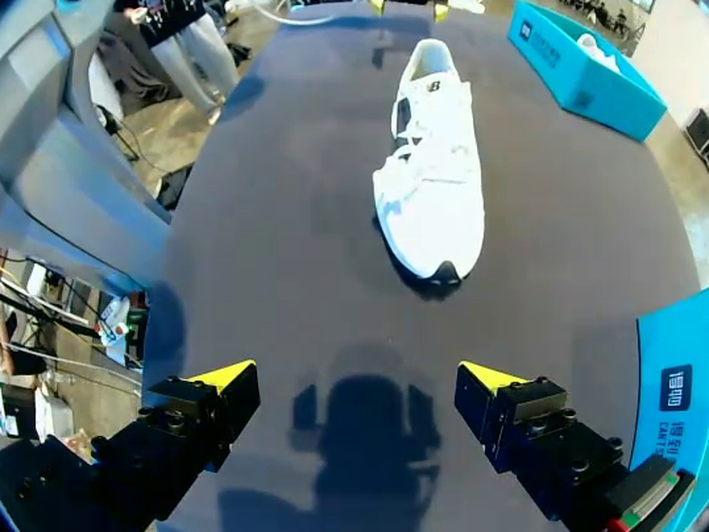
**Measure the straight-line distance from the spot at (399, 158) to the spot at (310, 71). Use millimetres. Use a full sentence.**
The real-world distance between the spot at (399, 158) and the spot at (310, 71) is approximately 336 millimetres.

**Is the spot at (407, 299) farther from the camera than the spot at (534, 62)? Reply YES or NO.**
NO.

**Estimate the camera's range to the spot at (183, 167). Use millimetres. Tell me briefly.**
The depth at the spot at (183, 167) is 901 millimetres.

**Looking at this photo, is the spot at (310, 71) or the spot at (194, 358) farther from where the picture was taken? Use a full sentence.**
Out of the spot at (310, 71) and the spot at (194, 358), the one further from the camera is the spot at (310, 71).

